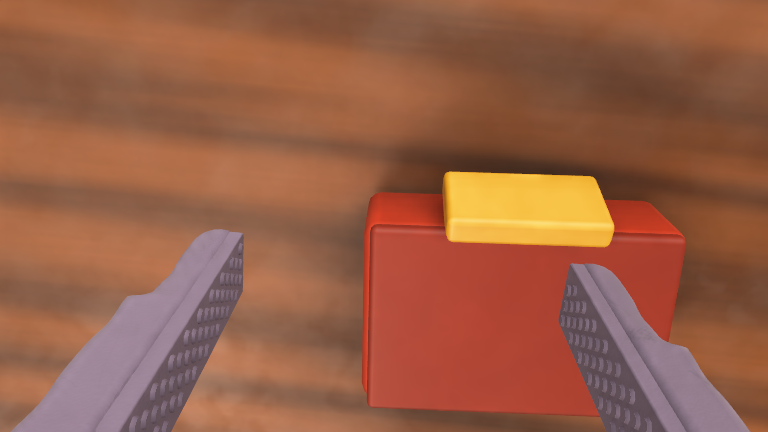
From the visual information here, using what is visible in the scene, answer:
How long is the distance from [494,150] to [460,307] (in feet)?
0.266

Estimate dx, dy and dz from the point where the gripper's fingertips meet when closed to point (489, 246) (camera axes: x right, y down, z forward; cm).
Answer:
(4.0, -0.3, 11.3)

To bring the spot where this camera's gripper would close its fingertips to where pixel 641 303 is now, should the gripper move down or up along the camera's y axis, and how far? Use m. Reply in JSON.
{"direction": "down", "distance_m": 0.022}

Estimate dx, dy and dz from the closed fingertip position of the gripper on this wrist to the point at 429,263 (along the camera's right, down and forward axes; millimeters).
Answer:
(15, 5, 116)

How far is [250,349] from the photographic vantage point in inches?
14.36

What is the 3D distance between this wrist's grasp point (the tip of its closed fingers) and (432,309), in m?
0.126

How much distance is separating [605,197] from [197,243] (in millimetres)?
232

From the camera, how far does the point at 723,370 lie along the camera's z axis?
0.360 metres

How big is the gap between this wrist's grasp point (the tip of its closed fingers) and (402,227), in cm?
11.4

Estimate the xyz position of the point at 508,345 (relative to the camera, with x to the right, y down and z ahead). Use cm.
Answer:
(5.6, 5.8, 29.4)

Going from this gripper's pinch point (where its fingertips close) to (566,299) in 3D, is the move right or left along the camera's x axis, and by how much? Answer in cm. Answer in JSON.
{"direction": "right", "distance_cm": 4.0}

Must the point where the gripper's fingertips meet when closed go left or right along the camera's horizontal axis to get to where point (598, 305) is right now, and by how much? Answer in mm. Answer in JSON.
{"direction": "right", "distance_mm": 41}

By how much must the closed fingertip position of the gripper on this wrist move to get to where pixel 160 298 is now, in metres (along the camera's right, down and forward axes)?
(-0.048, 0.000, -0.040)

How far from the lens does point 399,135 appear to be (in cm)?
32.0

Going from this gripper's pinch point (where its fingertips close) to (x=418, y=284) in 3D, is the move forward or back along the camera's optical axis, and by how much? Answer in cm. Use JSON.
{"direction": "forward", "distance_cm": 11.9}

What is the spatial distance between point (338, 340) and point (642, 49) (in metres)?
0.212

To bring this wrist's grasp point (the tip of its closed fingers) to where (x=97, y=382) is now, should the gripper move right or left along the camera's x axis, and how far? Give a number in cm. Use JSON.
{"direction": "left", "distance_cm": 4.9}

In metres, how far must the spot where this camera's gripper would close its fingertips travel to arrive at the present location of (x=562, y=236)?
0.129

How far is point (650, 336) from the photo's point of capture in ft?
0.428

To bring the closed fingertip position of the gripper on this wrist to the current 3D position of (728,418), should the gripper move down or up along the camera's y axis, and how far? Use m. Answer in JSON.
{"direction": "down", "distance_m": 0.017}
